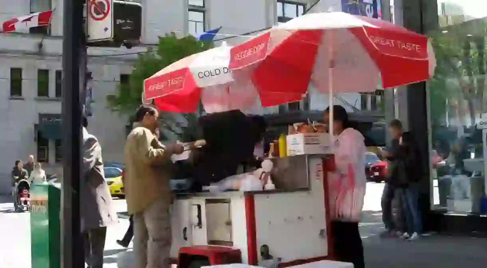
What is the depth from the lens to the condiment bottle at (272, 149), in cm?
599.6
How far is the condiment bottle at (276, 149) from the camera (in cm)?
597.3
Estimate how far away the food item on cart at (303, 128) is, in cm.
561.3
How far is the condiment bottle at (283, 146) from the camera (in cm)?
576.6
